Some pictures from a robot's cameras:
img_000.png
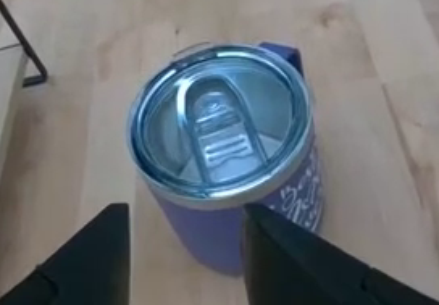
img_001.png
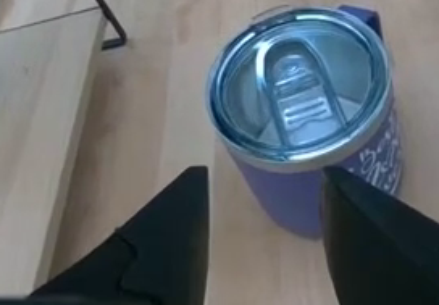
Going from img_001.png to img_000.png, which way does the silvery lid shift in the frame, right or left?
left
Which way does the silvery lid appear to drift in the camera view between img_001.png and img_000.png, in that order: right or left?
left
